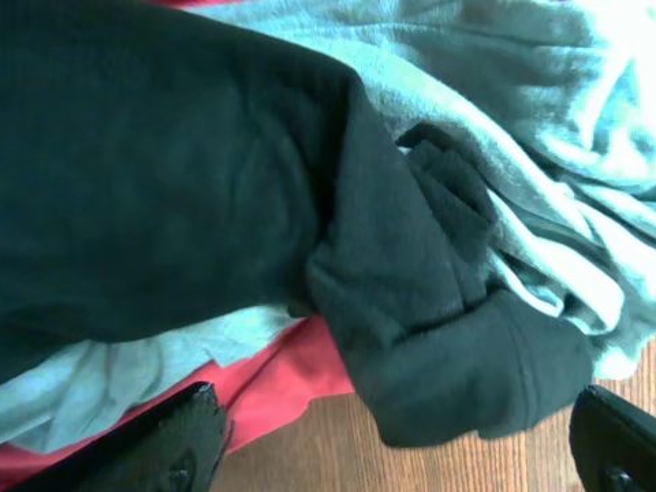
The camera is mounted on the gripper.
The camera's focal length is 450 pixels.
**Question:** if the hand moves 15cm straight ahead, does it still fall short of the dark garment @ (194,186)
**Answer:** Nope

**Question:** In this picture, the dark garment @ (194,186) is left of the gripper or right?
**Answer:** Left

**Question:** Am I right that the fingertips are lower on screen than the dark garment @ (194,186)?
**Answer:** Yep

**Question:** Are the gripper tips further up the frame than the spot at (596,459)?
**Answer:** Yep

